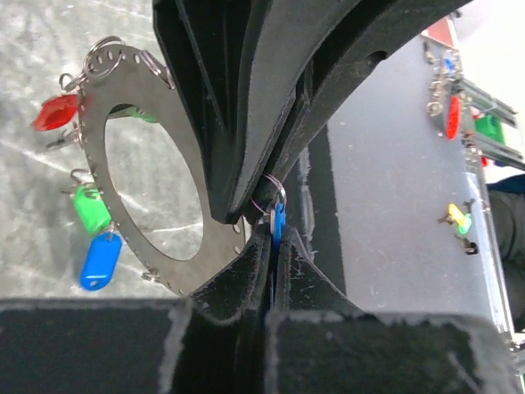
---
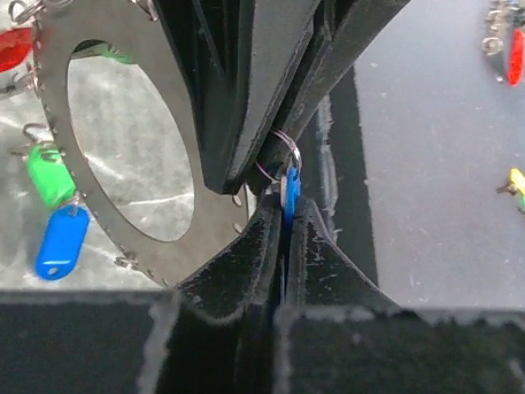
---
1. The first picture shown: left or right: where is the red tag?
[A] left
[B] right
B
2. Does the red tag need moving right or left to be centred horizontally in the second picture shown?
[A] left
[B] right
A
